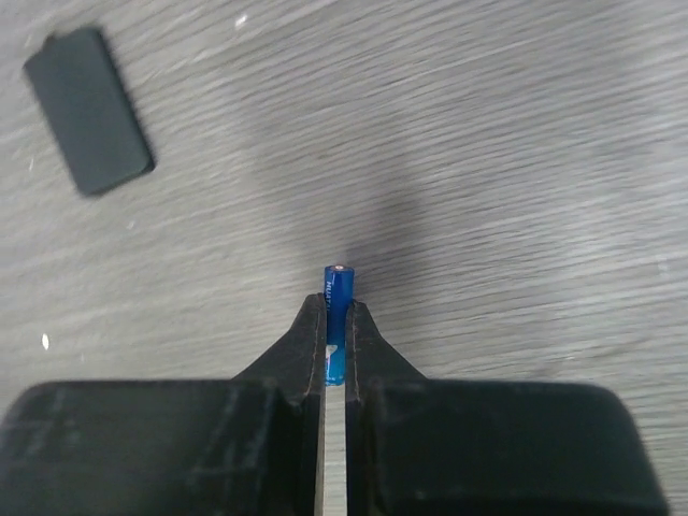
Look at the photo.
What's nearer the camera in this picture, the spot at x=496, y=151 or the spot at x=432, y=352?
the spot at x=496, y=151
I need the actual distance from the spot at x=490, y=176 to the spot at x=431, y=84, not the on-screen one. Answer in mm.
35 millimeters
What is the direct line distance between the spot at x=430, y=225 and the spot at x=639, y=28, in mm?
81 millimeters
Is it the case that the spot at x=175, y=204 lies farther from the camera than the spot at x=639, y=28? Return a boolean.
true
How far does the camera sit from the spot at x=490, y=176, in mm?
137 millimeters
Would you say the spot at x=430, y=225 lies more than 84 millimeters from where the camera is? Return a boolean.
true
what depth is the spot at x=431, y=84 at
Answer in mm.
135 millimeters
